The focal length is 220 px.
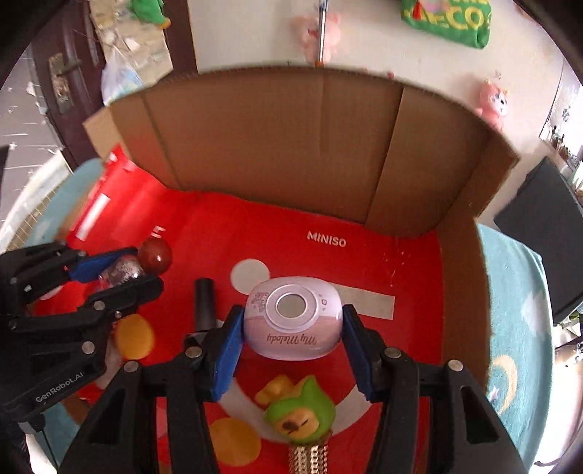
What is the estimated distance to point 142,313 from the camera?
158 mm

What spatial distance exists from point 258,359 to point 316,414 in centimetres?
6.2

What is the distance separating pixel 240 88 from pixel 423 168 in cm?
14.0

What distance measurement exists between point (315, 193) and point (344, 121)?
0.243 feet

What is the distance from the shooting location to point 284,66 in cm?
10.2

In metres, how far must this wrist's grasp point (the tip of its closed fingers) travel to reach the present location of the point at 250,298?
0.032

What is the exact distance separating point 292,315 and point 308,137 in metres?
0.121

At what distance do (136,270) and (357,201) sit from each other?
178mm

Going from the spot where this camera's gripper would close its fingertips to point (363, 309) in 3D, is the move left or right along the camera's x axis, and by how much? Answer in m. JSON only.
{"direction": "right", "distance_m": 0.055}

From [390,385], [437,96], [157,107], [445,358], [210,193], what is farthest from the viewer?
[210,193]

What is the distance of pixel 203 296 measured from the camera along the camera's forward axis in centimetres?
15.2

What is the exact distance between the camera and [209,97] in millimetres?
131

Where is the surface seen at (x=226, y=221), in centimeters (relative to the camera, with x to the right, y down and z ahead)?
(-6.4, -3.0, 20.7)

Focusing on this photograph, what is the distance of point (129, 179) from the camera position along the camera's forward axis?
0.676 ft

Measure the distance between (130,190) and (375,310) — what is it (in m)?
0.285

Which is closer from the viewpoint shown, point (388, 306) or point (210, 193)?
point (388, 306)

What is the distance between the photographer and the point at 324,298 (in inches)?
4.13

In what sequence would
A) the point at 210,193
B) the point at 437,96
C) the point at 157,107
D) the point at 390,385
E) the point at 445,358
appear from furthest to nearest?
the point at 210,193 > the point at 157,107 > the point at 445,358 > the point at 437,96 > the point at 390,385

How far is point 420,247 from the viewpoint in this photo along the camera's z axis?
181mm

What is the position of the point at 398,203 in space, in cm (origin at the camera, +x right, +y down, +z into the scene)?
(8.7, -4.1, 16.5)

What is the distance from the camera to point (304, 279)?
0.372ft

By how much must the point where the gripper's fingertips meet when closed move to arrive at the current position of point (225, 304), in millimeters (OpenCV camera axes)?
(-54, 4, 38)

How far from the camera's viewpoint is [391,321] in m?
0.158

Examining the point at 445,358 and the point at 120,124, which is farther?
the point at 120,124

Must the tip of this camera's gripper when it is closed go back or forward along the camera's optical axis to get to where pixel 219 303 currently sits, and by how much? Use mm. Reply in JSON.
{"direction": "forward", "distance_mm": 38}

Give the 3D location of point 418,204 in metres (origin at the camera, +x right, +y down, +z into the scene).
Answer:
(0.103, -0.040, 0.158)
